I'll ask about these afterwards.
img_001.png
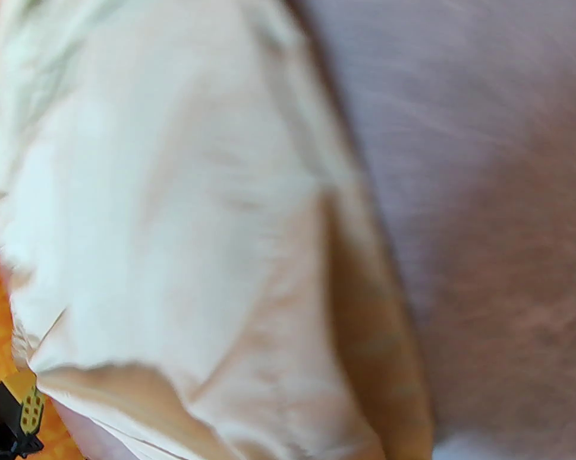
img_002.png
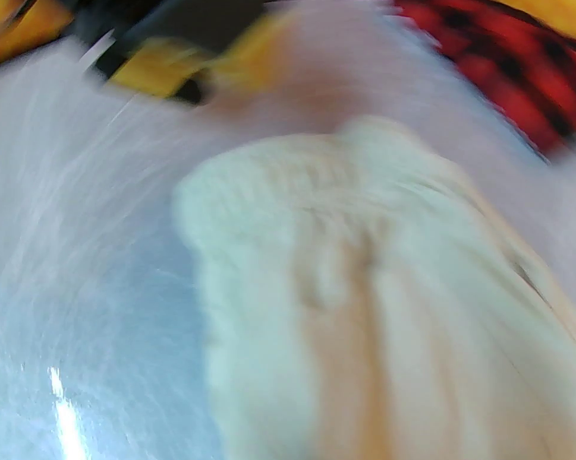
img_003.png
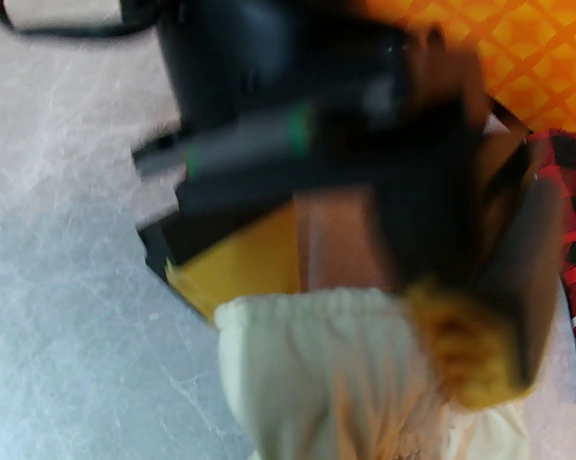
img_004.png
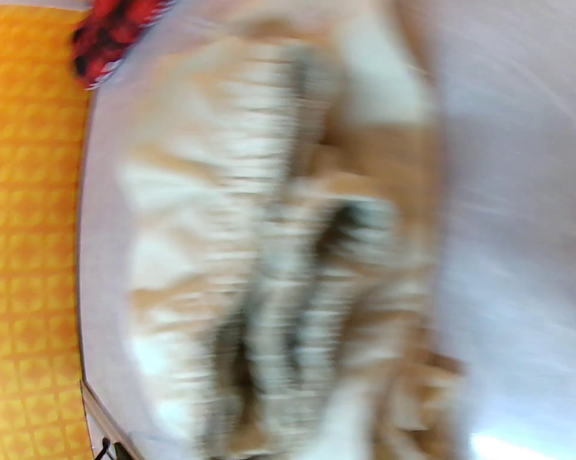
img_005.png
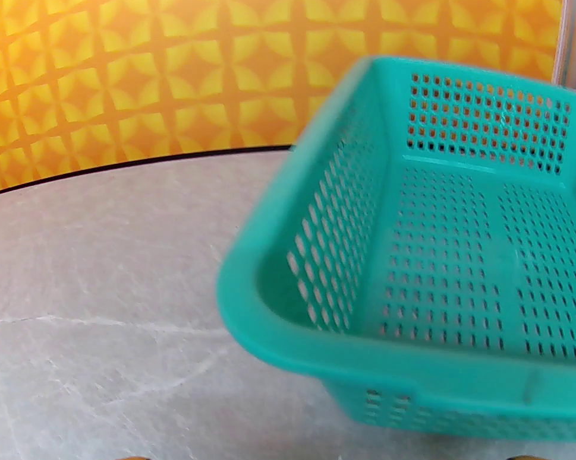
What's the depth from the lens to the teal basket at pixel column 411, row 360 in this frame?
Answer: around 94 millimetres
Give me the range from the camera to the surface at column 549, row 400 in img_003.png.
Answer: around 254 millimetres
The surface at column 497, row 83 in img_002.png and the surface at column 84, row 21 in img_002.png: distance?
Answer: around 346 millimetres
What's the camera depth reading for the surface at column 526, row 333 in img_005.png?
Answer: around 200 millimetres
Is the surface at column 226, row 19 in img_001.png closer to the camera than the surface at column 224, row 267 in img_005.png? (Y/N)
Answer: Y
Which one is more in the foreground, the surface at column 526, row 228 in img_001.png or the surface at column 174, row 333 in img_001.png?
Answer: the surface at column 526, row 228 in img_001.png
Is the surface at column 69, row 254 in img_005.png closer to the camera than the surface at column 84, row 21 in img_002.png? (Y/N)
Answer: N
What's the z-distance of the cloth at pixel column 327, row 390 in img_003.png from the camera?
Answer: around 60 millimetres
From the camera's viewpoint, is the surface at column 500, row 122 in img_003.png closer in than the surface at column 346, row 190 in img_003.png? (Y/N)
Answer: N
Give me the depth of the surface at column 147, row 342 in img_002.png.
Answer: around 209 millimetres
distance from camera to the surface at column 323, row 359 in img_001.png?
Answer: around 102 millimetres
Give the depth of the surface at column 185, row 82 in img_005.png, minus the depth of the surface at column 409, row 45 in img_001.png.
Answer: 326 millimetres
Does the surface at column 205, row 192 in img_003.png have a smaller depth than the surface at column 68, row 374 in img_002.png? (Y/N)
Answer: Y
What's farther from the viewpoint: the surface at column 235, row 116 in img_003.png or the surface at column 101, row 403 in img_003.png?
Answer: the surface at column 101, row 403 in img_003.png
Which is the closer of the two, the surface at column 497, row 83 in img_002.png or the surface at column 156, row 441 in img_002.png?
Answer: the surface at column 156, row 441 in img_002.png
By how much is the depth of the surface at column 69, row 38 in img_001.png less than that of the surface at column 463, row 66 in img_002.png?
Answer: 181 millimetres
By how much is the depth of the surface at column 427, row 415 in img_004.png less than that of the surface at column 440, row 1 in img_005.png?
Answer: 191 millimetres
